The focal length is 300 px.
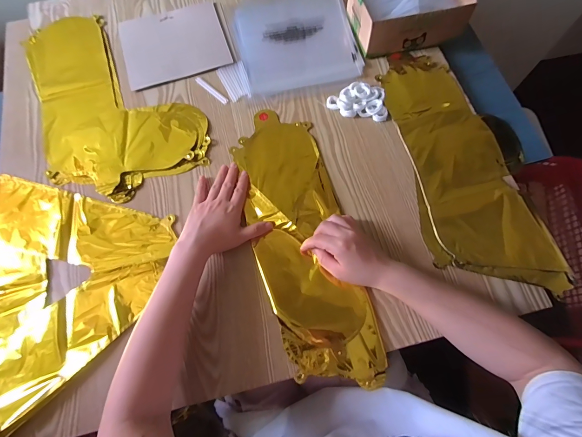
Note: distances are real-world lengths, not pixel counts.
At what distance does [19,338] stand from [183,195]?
0.974 ft

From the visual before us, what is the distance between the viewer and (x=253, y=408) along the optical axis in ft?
1.660

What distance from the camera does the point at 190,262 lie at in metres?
0.389

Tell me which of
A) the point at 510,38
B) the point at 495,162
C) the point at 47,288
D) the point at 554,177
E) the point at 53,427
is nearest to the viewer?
the point at 53,427

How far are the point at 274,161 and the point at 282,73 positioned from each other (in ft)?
0.609

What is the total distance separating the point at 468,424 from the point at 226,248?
345mm

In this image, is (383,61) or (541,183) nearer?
(383,61)

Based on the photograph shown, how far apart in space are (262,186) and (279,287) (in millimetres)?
163

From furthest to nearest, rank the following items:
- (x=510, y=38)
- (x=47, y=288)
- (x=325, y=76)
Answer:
(x=510, y=38) > (x=325, y=76) > (x=47, y=288)

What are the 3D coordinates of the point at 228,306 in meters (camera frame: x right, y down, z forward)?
(-0.088, 0.123, 0.427)

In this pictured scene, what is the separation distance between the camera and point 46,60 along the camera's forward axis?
589mm

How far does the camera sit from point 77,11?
2.098 ft

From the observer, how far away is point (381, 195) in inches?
18.78

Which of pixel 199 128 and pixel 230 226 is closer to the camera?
pixel 230 226

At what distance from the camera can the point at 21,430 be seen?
384 millimetres

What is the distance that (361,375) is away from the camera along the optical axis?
38.5 centimetres

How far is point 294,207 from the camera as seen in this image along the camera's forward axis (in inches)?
18.43

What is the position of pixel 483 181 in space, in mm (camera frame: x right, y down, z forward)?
(302, -59, 478)

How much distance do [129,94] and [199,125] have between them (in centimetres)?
15.4

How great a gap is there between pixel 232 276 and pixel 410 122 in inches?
15.22

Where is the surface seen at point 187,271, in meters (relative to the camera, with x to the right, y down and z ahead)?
(-0.131, 0.067, 0.383)

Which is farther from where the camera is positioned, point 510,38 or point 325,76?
point 510,38

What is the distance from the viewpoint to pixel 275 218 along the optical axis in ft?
1.514
